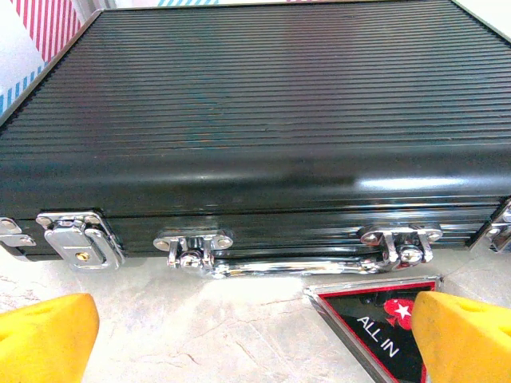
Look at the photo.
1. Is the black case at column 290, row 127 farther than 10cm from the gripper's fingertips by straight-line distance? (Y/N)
N
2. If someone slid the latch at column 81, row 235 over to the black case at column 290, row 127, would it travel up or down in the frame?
up
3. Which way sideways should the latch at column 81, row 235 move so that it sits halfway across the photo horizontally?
right
